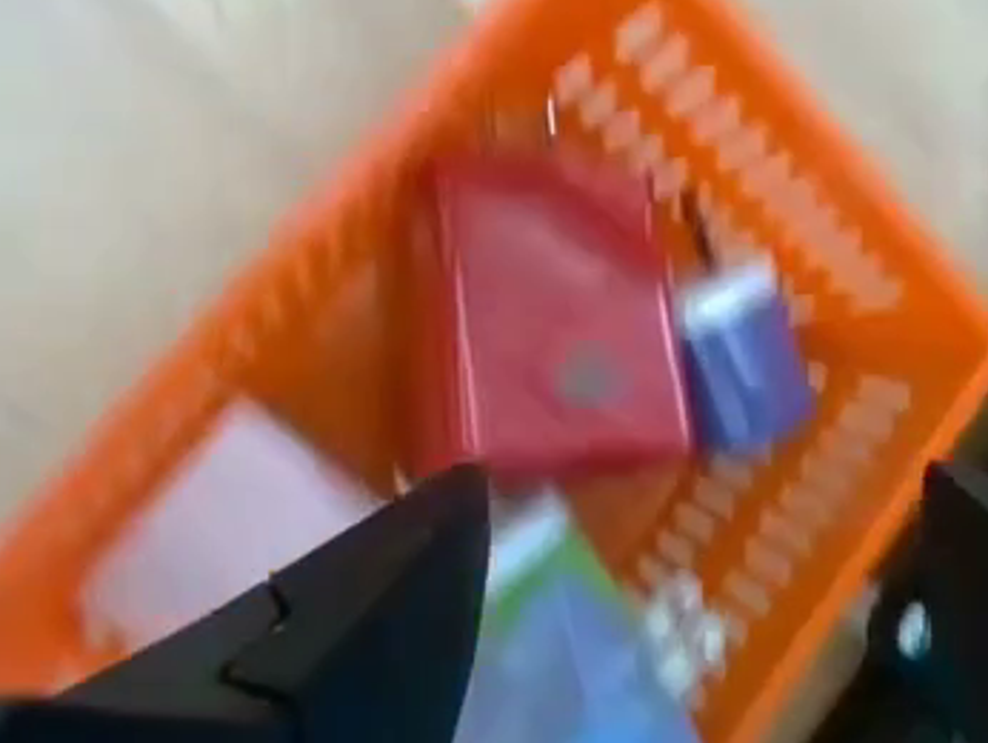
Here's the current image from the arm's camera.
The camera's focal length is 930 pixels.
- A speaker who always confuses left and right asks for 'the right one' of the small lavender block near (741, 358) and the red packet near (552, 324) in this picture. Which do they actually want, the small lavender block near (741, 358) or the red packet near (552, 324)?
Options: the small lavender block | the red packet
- the red packet
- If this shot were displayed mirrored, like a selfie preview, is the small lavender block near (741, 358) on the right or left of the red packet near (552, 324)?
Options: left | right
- left
